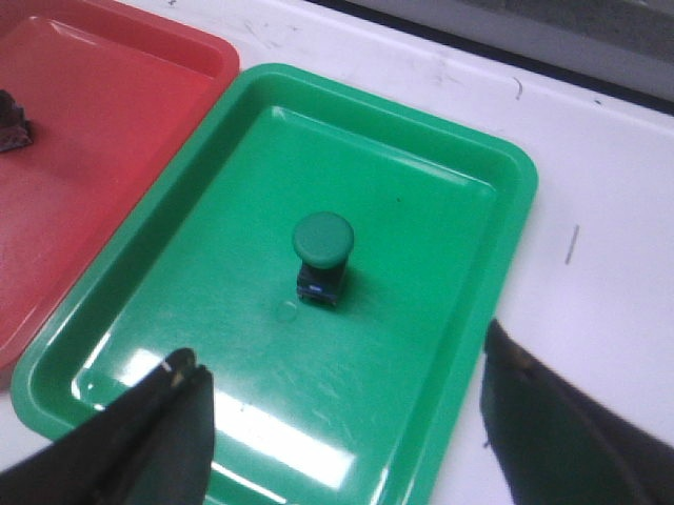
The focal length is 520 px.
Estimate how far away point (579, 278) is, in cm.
38.5
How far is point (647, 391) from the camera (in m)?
0.347
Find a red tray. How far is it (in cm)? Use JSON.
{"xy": [113, 81], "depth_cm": 46.4}
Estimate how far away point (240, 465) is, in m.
0.319
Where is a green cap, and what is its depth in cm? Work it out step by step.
Position in the image: (323, 236)
Edge pixels: (293, 240), (353, 240)
Apparent size = 353 - 293 = 60 px
True size ≈ 3.6 cm
Depth = focal length × true size / apparent size = 520 × 3.6 / 60 = 31.2 cm
